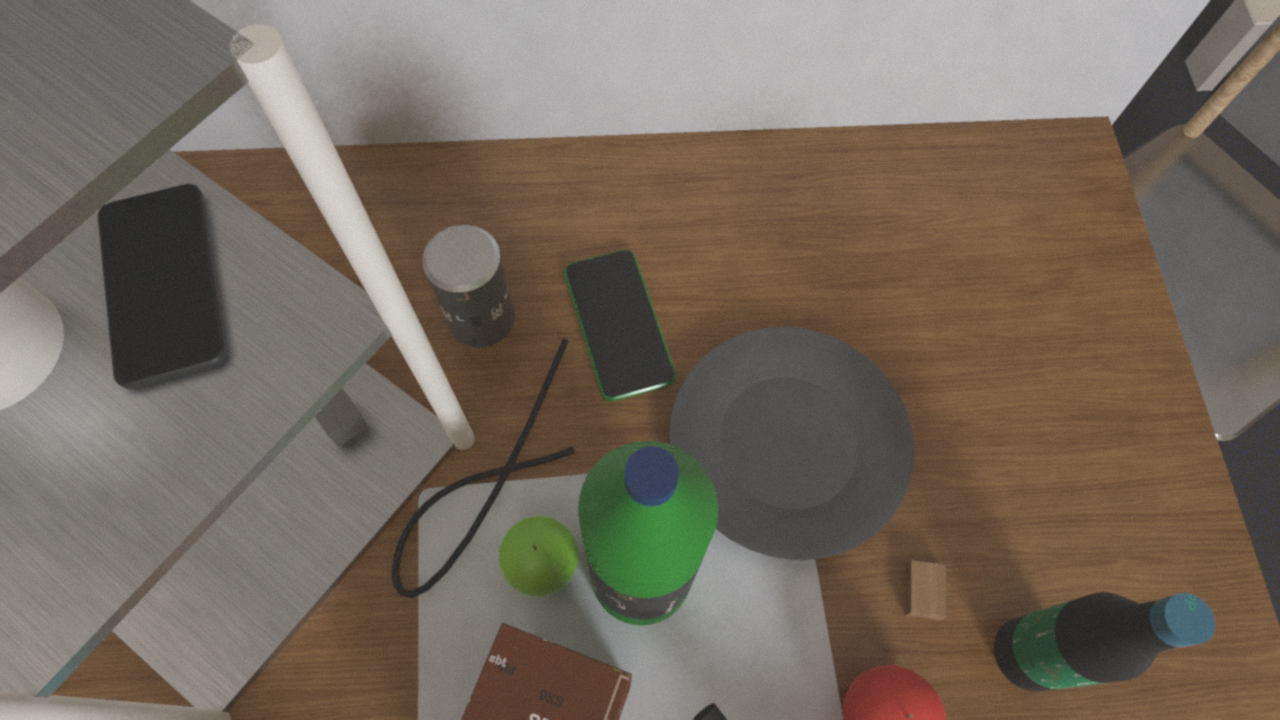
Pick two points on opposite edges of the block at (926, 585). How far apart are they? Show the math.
Physical size ≈ 4.6 cm
Opposite edges: (925, 617), (927, 562)
Apparent size = √((927 - 925)² + (617 - 562)²) = 55 px
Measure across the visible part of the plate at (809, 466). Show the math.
Physical size ≈ 22.0 cm
Opposite edges: (738, 335), (853, 547)
Apparent size = √((853 - 738)² + (547 - 335)²) = 241 px
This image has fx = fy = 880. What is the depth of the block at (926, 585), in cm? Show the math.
Depth = focal length × physical size / apparent size = 880 × 4.6 / 55 = 73.6 cm
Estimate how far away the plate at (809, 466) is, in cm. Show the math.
Depth = focal length × physical size / apparent size = 880 × 22.0 / 241 = 80.3 cm
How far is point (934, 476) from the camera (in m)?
0.808
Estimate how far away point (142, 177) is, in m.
0.617
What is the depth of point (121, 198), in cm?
61.0
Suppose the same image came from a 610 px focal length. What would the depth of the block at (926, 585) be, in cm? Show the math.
Depth = focal length × physical size / apparent size = 610 × 4.6 / 55 = 51.0 cm
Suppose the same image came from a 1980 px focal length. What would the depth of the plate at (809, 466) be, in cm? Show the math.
Depth = focal length × physical size / apparent size = 1980 × 22.0 / 241 = 180.7 cm
